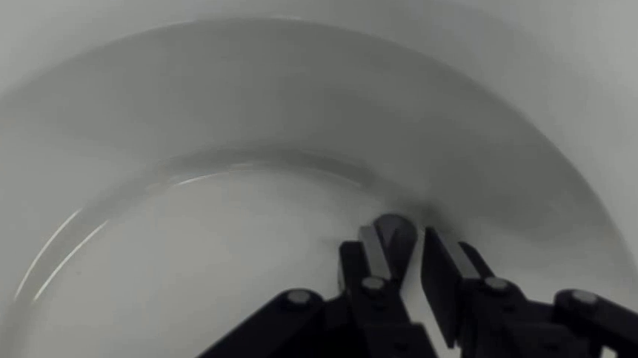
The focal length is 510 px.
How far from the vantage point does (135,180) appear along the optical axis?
0.565 ft

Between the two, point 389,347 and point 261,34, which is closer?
point 389,347

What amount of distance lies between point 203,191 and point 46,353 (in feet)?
0.249

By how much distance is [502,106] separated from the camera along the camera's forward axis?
0.549 feet

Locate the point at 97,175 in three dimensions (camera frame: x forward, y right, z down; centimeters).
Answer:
(16.8, -7.4, -0.1)

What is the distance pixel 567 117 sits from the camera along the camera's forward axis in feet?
0.631

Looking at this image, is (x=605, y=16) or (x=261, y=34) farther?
(x=605, y=16)

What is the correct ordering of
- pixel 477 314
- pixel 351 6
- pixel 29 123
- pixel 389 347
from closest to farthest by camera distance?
1. pixel 389 347
2. pixel 477 314
3. pixel 29 123
4. pixel 351 6

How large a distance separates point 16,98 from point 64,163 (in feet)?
0.077

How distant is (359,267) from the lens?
0.451ft

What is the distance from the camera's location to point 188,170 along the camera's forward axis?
175 millimetres

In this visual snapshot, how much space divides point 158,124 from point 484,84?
0.118 meters

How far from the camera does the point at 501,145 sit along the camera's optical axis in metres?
0.171

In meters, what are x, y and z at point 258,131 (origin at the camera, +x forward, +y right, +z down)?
(0.175, -0.021, -0.016)

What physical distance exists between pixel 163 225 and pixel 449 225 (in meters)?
0.100

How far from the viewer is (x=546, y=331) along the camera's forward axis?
101mm

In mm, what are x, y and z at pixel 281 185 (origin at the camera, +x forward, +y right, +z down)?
(177, -13, 2)

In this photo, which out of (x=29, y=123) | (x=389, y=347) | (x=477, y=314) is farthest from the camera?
(x=29, y=123)

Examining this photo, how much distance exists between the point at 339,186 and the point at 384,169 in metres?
0.017

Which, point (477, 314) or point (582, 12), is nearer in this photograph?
point (477, 314)

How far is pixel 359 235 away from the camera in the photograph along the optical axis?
0.161 meters

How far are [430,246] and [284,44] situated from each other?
0.079 meters

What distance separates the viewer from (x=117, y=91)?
16.1cm
